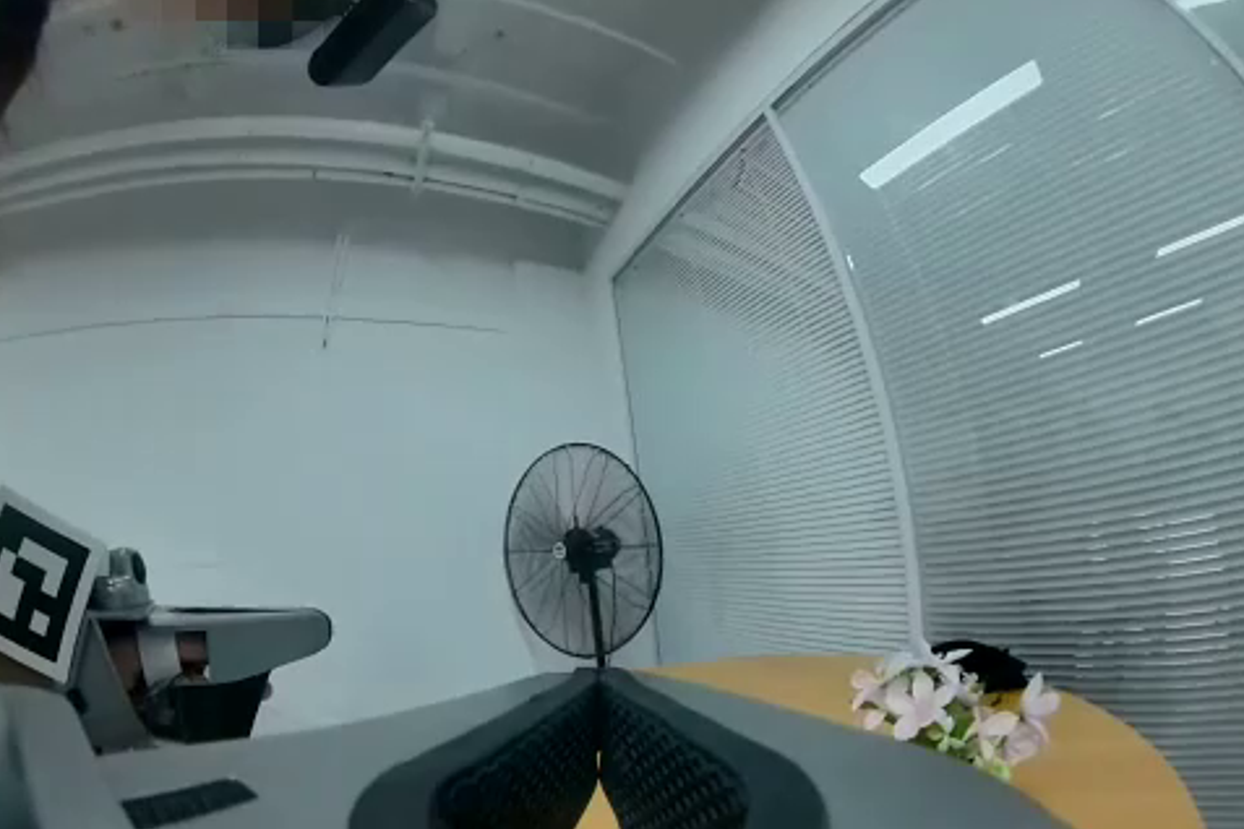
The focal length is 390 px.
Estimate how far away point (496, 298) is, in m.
1.985
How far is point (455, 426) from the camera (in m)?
1.737
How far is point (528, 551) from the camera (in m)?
1.435
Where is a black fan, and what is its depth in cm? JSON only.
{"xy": [582, 538], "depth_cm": 145.1}
